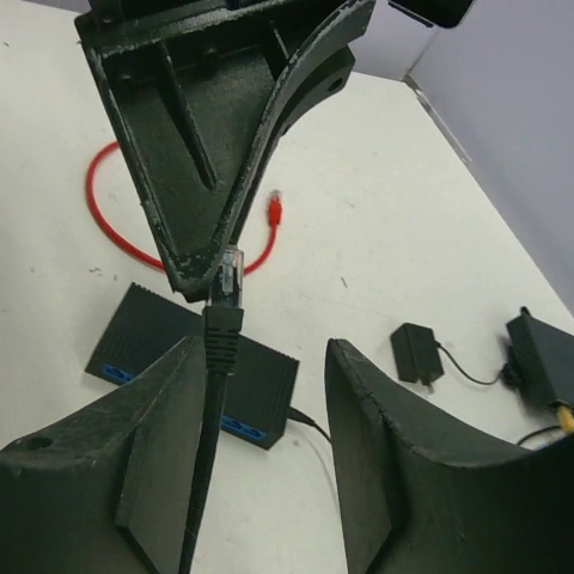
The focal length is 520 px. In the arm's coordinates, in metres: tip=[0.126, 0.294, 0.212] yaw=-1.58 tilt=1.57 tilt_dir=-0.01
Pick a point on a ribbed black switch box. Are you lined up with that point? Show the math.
Ribbed black switch box: pixel (148, 335)
Where the gripper would land if lowered vertically: (113, 533)
Offset right in the image ≈ -0.004 m
Offset up in the image ≈ 0.119 m
Image right, in the arm's axes = (cos(yaw), sin(yaw)) = (cos(-1.58), sin(-1.58)) = (-0.009, -1.000)
Image up, in the arm's axes = (-sin(yaw), cos(yaw)) = (1.000, -0.009)
Move = offset right × image right + offset up × image up = -0.004 × (-0.009, -1.000) + 0.119 × (1.000, -0.009) = (0.119, 0.003) m
Target = tip + move = (0.126, 0.294) + (0.119, 0.003) = (0.245, 0.297) m
Length of the move = √(0.119² + 0.003²) = 0.119 m
Lined up (within 0.02 m)? 0.119 ≥ 0.02, so no
